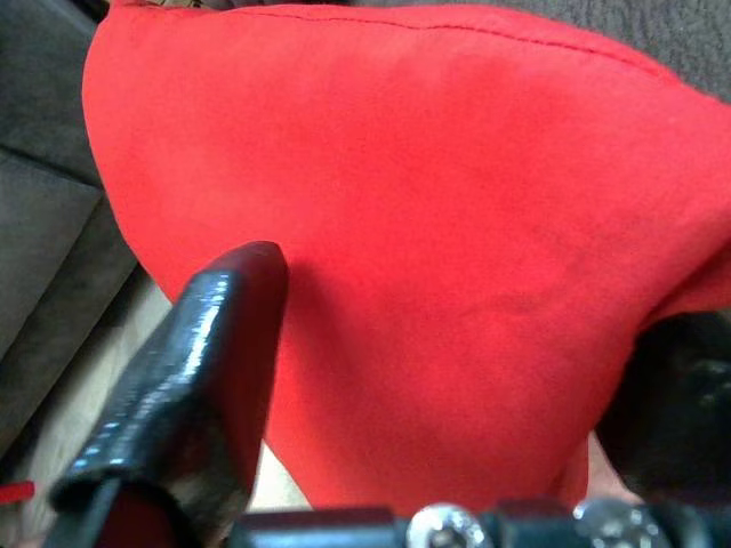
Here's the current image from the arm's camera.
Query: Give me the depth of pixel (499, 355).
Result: 73 mm.
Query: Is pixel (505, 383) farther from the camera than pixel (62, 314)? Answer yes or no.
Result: No.
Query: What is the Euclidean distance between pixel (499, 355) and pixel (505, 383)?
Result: 4 mm.
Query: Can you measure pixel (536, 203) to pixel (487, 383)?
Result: 30 mm.
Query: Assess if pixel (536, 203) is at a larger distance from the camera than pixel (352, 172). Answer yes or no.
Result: No.
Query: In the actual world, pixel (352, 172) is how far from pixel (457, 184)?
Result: 25 mm.
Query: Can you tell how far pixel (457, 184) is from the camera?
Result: 79 mm.
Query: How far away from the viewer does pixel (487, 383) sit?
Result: 75 mm.
